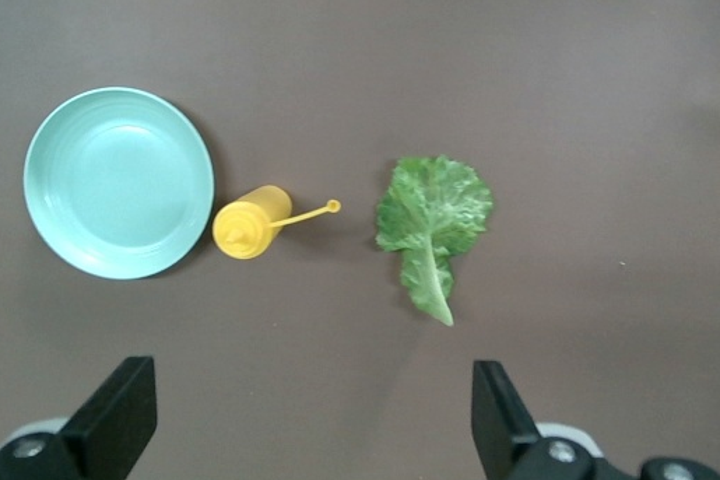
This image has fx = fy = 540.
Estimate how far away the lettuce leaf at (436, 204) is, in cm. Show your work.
Actual span: about 14.0 cm
Edge pixels: (407, 287), (452, 160)
Apparent span = sqrt((452 - 407)^2 + (287 - 160)^2) = 135 px
Distance = focal length * actual span / apparent span = 540 * 14.0 / 135 = 56.0 cm
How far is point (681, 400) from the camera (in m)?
0.590
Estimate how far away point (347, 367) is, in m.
0.595
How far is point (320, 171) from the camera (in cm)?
57.8
